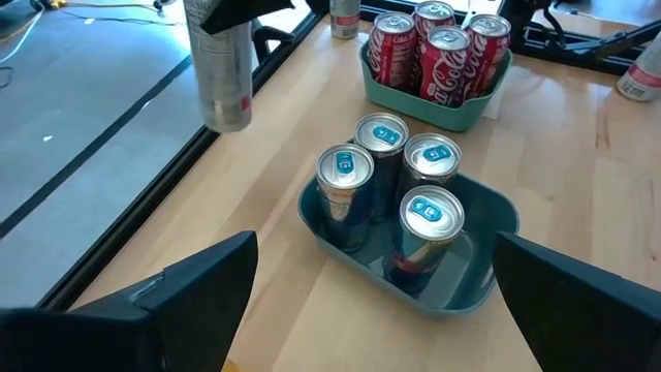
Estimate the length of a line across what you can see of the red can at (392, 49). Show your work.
Actual size ≈ 6.3 cm
Endpoints: (369, 46), (413, 52)
Size in pixels = √((413 - 369)² + (52 - 46)²) = 44 px
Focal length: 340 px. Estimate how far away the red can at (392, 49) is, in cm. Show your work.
Distance from the camera = focal length · actual size / size in pixels = 340 · 6.3 / 44 = 48.7 cm
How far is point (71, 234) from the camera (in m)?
1.412
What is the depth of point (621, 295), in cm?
6.3
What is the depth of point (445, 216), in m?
0.274
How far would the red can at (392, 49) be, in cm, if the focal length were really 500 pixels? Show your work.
Distance from the camera = focal length · actual size / size in pixels = 500 · 6.3 / 44 = 71.6 cm
